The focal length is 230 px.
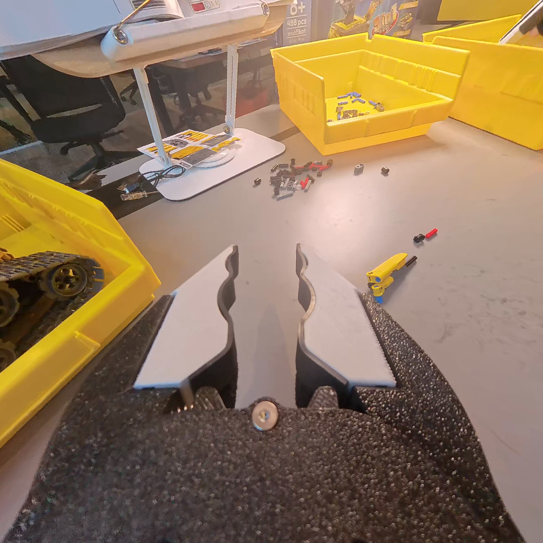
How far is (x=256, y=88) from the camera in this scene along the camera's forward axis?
1954mm

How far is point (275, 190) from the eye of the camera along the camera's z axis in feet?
1.03

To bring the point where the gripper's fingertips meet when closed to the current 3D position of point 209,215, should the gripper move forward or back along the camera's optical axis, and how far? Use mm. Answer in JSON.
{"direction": "forward", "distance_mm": 150}

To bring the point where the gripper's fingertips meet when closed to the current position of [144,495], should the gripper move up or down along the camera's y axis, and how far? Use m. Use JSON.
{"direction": "down", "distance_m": 0.055}

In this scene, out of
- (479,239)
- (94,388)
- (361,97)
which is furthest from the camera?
(361,97)

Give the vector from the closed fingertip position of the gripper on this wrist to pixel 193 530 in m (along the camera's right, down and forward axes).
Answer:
(-0.013, 0.057, -0.115)

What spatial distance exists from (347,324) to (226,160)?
37.6 centimetres

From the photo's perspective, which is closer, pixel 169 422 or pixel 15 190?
pixel 169 422

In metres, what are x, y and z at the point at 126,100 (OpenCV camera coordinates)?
(-2.073, -2.446, 3.265)

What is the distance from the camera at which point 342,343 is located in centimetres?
7.4

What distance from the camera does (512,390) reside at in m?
0.15

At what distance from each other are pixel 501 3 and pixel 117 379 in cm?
114.9

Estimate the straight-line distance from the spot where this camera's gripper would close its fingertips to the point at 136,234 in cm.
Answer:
22.5

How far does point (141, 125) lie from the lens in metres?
2.53

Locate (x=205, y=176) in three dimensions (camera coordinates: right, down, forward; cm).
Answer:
(-10.5, -15.1, 36.2)

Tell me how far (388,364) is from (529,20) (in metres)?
0.62

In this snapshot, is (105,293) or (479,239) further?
(479,239)

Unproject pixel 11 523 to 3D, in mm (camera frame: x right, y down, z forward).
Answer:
(-151, 146, 132)

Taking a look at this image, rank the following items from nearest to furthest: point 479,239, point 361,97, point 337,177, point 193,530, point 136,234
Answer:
point 193,530 < point 479,239 < point 136,234 < point 337,177 < point 361,97

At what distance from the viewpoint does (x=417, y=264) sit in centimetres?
22.2

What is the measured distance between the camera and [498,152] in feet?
1.09

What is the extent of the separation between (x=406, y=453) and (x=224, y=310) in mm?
66

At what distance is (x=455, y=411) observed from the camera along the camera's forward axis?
0.187 feet

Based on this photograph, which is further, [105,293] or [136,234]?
[136,234]

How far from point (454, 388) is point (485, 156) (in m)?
0.35

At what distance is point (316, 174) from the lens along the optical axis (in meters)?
0.34

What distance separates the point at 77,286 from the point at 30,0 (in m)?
0.23
